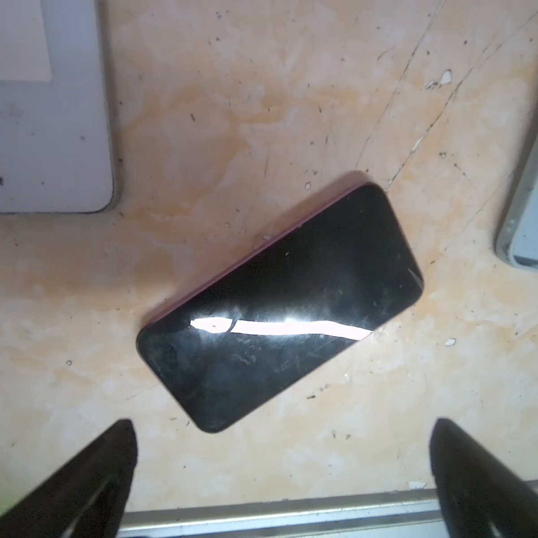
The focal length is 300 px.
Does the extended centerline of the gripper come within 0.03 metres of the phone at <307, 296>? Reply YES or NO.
YES
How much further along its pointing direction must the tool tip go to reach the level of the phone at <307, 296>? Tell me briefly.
The approach depth from the fingertips to the phone at <307, 296> is about 0.075 metres.
